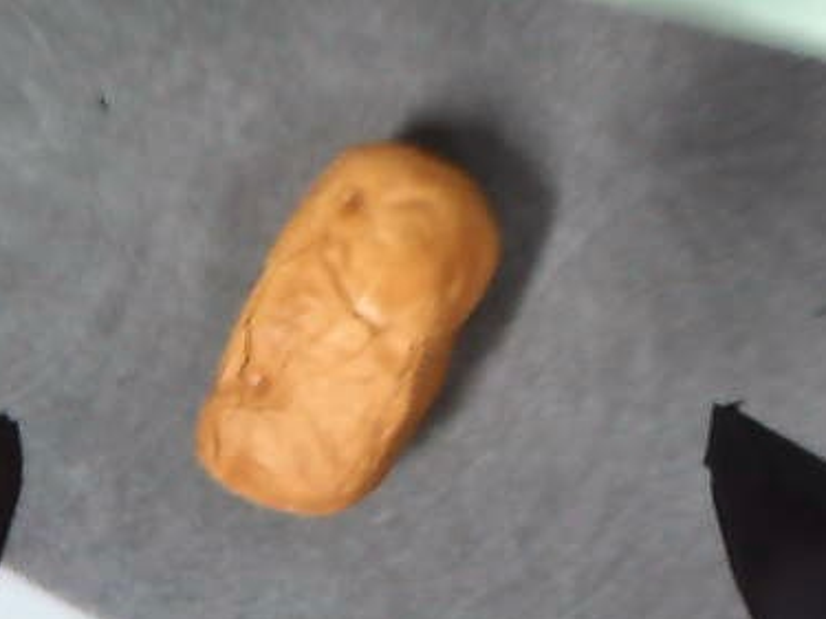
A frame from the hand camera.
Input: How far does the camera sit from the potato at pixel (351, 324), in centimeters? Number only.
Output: 21.5
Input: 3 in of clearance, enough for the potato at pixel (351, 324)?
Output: yes
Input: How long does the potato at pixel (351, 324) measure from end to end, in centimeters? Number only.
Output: 8.9
